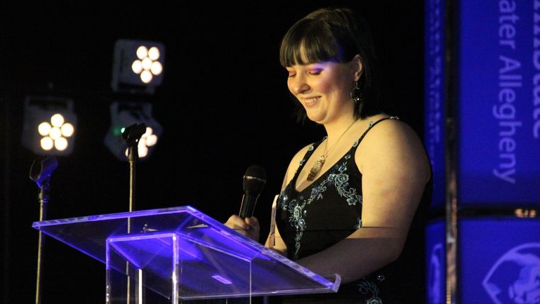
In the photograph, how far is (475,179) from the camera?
8047 millimetres

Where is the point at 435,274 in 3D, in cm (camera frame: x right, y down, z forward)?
(86, 64, 859)

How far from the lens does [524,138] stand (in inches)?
316

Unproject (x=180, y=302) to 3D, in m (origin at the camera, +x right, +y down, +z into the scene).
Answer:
(-0.16, 0.27, 2.94)

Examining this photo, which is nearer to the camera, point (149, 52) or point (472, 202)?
point (472, 202)

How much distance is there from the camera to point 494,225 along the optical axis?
803cm

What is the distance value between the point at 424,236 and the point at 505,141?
1130 millimetres

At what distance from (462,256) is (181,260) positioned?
17.1 feet

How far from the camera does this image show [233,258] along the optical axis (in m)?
3.02

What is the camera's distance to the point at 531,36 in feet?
26.5

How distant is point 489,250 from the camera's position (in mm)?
8008

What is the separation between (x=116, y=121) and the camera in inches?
414

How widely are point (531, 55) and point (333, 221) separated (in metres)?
4.32

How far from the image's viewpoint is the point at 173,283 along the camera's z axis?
113 inches

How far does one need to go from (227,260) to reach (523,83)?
17.1 ft

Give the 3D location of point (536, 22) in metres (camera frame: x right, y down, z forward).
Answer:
(1.31, -0.63, 8.09)

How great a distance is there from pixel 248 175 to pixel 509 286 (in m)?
4.09

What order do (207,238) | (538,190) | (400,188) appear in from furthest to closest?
(538,190) → (400,188) → (207,238)

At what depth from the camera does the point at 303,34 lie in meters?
4.28

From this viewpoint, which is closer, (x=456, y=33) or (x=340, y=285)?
(x=340, y=285)

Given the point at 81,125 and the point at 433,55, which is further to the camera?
the point at 81,125

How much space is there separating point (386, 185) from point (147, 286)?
0.81m

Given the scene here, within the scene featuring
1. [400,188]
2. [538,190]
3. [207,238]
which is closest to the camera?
[207,238]
